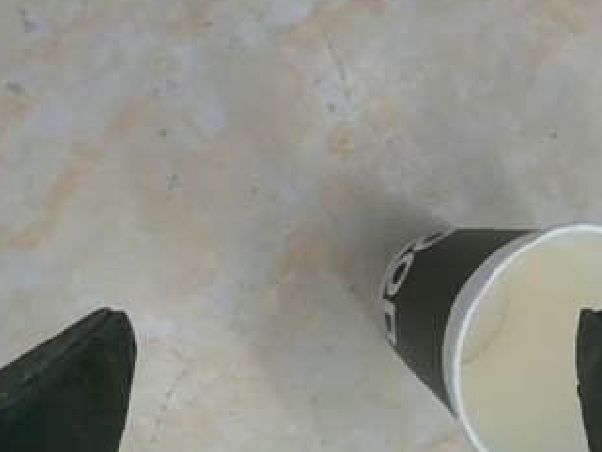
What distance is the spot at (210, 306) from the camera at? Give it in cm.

35.4 cm.

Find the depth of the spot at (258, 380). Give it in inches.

14.3 in.

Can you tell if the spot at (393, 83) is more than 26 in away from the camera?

No.

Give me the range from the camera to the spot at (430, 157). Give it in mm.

372 mm.

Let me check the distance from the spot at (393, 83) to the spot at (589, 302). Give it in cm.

12.4 cm.

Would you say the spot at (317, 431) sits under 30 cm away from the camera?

No.

